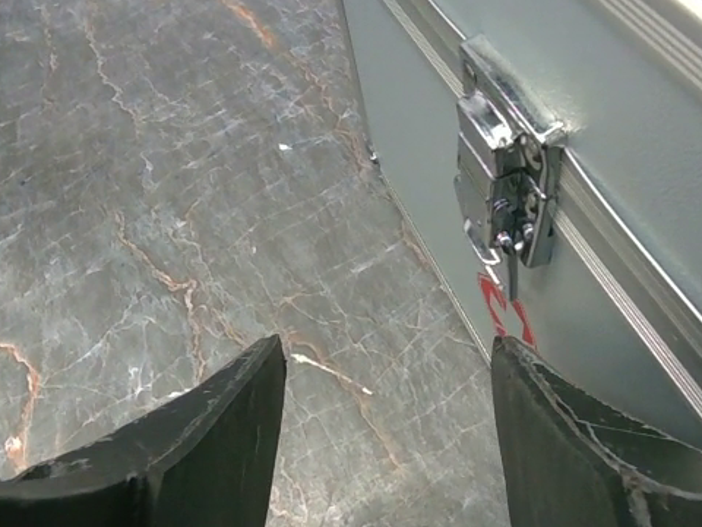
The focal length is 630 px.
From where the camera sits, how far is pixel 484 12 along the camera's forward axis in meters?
0.13

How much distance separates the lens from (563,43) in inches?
4.11

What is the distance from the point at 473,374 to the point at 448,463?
3.2 centimetres

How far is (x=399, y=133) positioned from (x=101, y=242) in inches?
5.67

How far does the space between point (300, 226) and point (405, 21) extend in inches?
4.44

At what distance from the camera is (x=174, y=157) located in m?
0.30

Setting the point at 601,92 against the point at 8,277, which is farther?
the point at 8,277

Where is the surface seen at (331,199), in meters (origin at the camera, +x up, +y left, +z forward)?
(0.027, 0.008, 0.271)

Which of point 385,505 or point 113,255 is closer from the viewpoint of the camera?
point 385,505

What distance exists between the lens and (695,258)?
92mm

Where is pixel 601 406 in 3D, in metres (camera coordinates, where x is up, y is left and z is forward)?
(-0.022, -0.039, 0.096)

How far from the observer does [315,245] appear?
0.26 m

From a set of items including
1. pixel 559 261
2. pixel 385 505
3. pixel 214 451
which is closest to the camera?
pixel 214 451

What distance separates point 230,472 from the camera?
101mm

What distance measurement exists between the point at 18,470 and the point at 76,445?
0.02m

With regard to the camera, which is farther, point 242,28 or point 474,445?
point 242,28

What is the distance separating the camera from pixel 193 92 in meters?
0.33

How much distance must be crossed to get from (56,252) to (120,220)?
0.03 m

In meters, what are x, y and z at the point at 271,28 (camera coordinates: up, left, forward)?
(0.129, 0.043, 0.354)

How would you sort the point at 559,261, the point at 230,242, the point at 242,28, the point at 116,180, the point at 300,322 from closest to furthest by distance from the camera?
1. the point at 559,261
2. the point at 300,322
3. the point at 230,242
4. the point at 116,180
5. the point at 242,28

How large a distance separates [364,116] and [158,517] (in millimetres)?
212

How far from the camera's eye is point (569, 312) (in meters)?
0.14

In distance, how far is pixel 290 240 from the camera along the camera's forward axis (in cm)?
26.2
